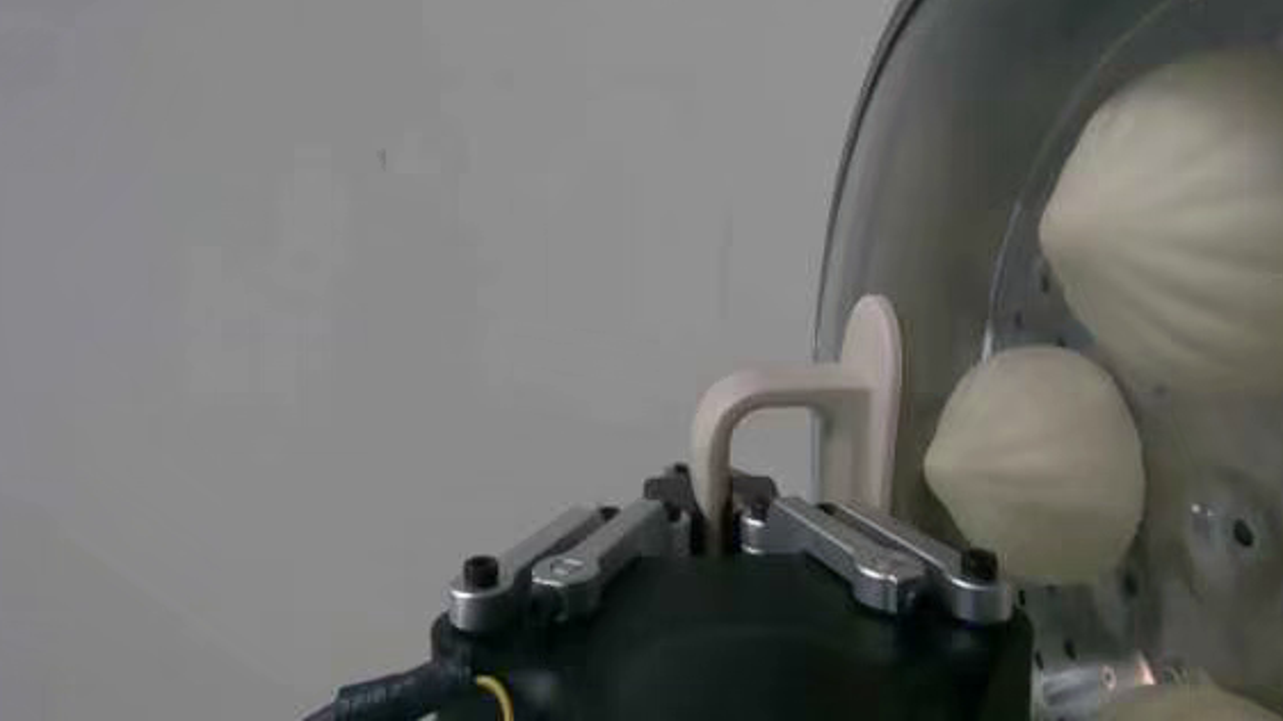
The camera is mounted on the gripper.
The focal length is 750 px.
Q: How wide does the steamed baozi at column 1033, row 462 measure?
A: 6.3 cm.
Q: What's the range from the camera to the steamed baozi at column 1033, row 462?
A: 22.2 cm.
